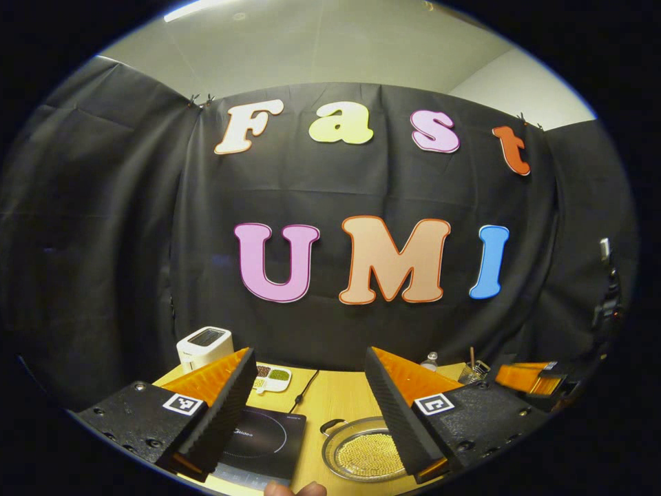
The distance between the lens and the white toaster near (204, 346) is 0.53 meters.
In this image, the depth of the small white dish near (273, 377) is roughly 0.60 meters.
Between the desk near (339, 399) and the spot at pixel (153, 260), the object deeper in the scene is the spot at pixel (153, 260).
